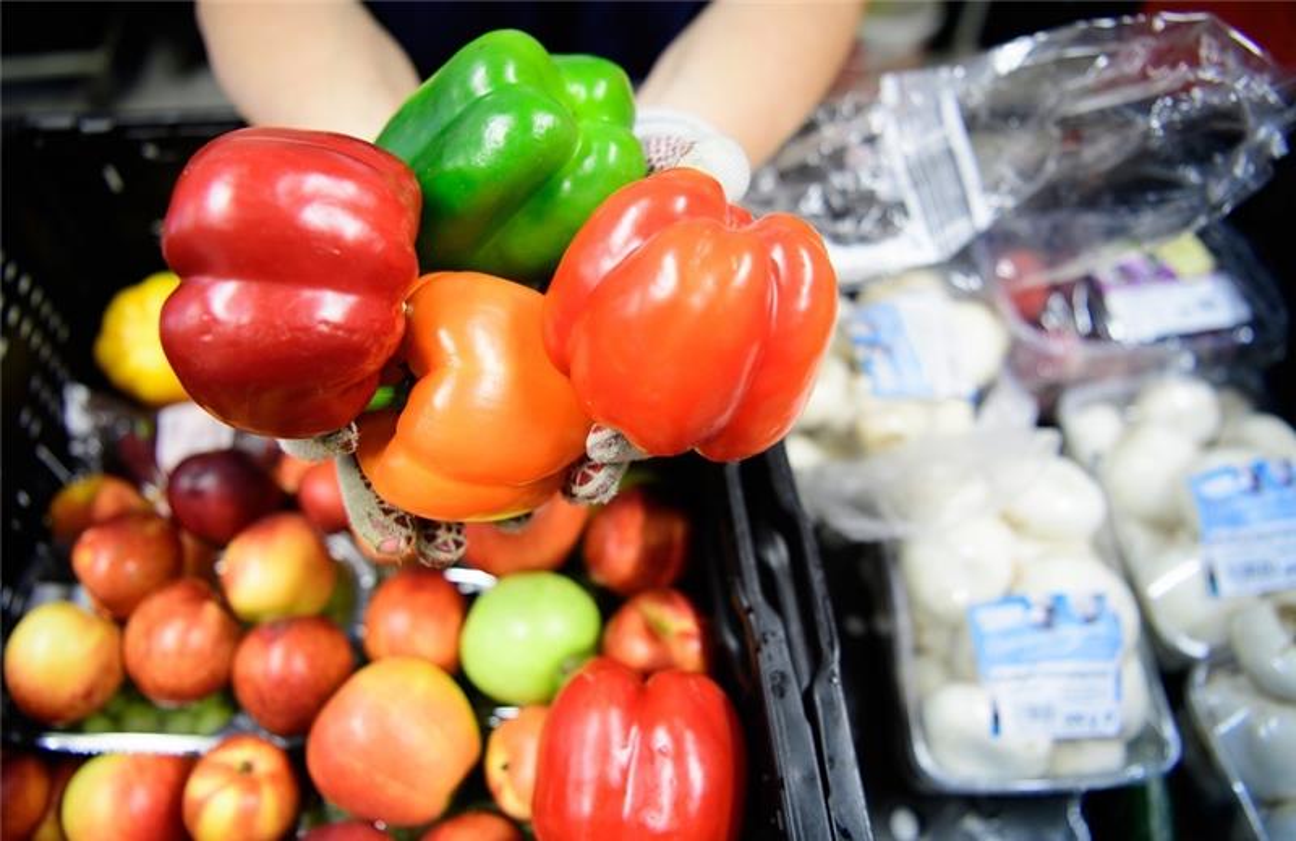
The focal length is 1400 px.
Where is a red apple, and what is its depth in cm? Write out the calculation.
Location: (394, 742)
Endpoints: (324, 796), (462, 691)
Apparent size = sqrt((462 - 324)^2 + (796 - 691)^2) = 173 px
Real size ≈ 7.2 cm
Distance = focal length * real size / apparent size = 1400 * 7.2 / 173 = 58.3 cm
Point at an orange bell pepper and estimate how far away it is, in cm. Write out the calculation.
Location: (473, 405)
Endpoints: (460, 519), (490, 276)
Apparent size = sqrt((490 - 460)^2 + (519 - 276)^2) = 245 px
Real size ≈ 7.9 cm
Distance = focal length * real size / apparent size = 1400 * 7.9 / 245 = 45.1 cm
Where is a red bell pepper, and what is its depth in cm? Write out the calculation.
Location: (289, 277)
Endpoints: (263, 433), (311, 132)
Apparent size = sqrt((311 - 263)^2 + (433 - 132)^2) = 305 px
Real size ≈ 9.1 cm
Distance = focal length * real size / apparent size = 1400 * 9.1 / 305 = 41.8 cm
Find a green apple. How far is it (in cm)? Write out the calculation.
Location: (528, 636)
Endpoints: (472, 681), (585, 592)
Apparent size = sqrt((585 - 472)^2 + (681 - 592)^2) = 144 px
Real size ≈ 6.2 cm
Distance = focal length * real size / apparent size = 1400 * 6.2 / 144 = 60.3 cm
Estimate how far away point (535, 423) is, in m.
0.455
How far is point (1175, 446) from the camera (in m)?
0.725
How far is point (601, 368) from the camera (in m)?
0.427
